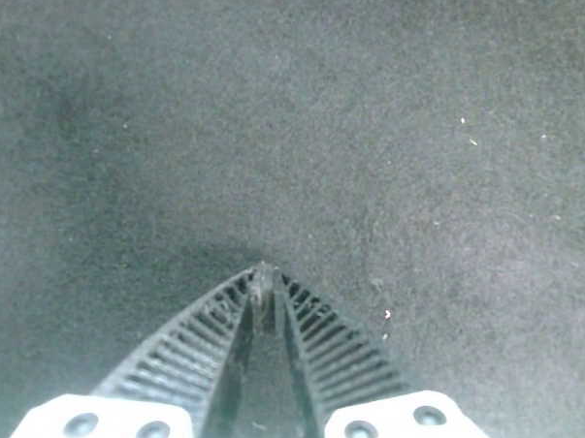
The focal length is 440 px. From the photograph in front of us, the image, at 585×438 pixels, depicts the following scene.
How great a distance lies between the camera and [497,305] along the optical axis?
0.468 feet

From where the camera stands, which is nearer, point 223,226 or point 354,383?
point 354,383

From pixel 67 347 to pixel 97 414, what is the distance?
9.6cm

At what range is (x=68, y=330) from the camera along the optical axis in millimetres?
159

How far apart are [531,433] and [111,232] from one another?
156 millimetres

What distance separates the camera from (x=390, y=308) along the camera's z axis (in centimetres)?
14.7

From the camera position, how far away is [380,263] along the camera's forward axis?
14.9 cm

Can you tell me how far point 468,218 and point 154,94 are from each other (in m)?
0.12

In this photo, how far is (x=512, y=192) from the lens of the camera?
0.481 feet

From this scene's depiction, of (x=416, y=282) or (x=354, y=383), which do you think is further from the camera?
(x=416, y=282)

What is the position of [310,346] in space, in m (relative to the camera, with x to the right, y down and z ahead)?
(0.004, 0.028, 0.098)

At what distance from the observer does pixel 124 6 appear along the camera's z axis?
0.17m

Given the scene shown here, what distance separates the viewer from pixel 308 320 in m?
0.10

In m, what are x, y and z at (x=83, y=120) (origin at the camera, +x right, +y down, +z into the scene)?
(-0.079, -0.037, 0.169)

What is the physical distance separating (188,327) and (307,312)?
0.093ft

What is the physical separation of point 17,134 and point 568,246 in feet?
0.67

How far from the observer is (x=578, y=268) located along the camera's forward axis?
0.14m

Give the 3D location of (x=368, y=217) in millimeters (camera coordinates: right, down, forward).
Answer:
(26, -1, 151)

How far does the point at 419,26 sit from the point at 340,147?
0.05 metres

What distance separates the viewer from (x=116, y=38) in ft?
0.56
